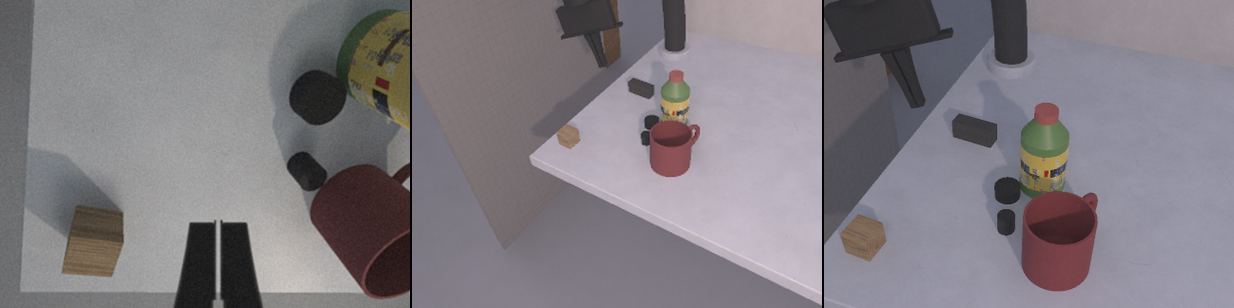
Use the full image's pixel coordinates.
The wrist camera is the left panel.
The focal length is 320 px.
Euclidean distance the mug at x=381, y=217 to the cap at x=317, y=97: 10 cm
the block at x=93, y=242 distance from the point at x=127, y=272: 8 cm
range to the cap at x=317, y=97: 22 cm
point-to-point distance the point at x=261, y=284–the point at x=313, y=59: 23 cm
